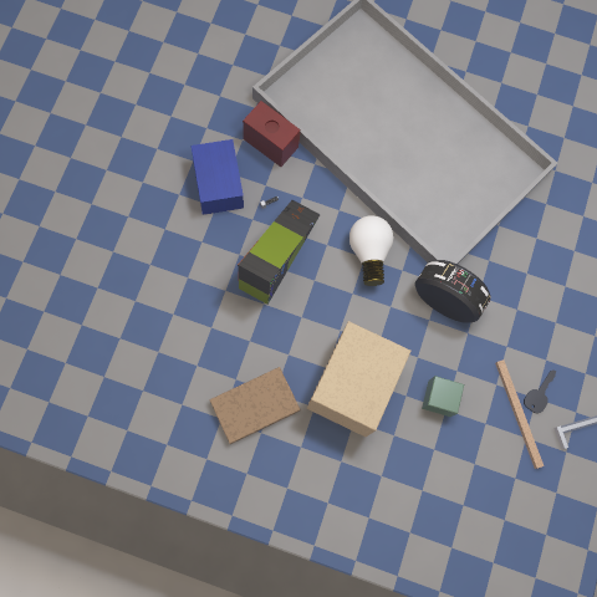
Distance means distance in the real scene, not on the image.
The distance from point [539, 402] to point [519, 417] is 3 cm.
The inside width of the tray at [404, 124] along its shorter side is 19 cm.
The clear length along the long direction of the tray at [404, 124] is 33 cm.
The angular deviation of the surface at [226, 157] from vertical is 90°.
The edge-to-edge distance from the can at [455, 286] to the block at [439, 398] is 7 cm.
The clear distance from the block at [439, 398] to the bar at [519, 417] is 6 cm.
